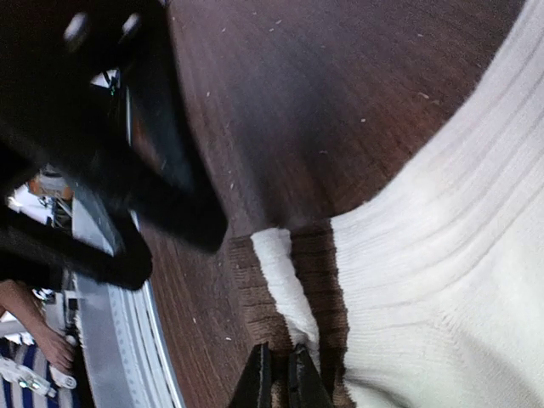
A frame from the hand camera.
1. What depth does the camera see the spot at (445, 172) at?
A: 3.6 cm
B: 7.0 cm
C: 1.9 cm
B
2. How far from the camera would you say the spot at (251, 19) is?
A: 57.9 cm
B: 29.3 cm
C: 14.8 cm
C
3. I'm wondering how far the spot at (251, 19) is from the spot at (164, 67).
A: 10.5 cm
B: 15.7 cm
A
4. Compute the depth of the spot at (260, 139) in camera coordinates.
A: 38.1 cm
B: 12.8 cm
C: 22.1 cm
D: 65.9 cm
B
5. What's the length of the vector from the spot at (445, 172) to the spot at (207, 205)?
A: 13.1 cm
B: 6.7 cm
B
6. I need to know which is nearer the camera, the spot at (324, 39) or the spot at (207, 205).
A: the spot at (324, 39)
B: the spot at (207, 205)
B
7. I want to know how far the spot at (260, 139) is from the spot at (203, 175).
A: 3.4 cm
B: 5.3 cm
B
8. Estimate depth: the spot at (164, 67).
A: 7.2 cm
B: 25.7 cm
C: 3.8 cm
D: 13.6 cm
A
